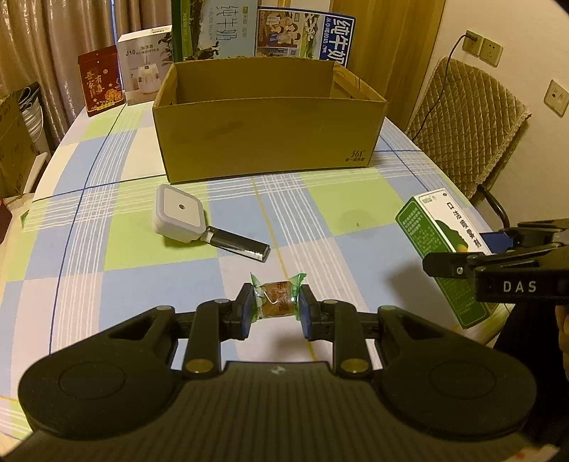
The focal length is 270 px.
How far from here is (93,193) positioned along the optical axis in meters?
0.353

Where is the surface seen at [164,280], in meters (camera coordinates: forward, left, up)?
(0.274, 0.127, -0.061)

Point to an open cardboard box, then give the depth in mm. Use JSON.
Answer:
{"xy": [270, 117], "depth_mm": 328}

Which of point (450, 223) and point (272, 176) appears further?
point (272, 176)

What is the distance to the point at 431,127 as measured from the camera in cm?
85.5

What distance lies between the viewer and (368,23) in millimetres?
652

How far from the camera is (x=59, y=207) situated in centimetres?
32.6

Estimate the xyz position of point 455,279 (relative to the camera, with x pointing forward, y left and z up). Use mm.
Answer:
(166, -135, -41)

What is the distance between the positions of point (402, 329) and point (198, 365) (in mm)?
64

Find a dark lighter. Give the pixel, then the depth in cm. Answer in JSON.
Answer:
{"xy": [237, 245], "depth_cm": 30.4}

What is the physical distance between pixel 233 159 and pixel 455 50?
0.988 m

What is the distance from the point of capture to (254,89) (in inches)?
19.22

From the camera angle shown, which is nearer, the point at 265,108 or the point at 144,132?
the point at 265,108

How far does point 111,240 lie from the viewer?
0.984 feet

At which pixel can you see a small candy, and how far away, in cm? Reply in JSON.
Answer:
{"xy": [277, 297], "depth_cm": 15.0}

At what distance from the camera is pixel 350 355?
66 mm

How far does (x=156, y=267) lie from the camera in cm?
28.4

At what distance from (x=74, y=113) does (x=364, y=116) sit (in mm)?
1677

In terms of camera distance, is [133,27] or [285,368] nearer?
[285,368]

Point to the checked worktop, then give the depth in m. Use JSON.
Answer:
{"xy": [117, 245], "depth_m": 0.296}

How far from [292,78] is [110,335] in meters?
0.543
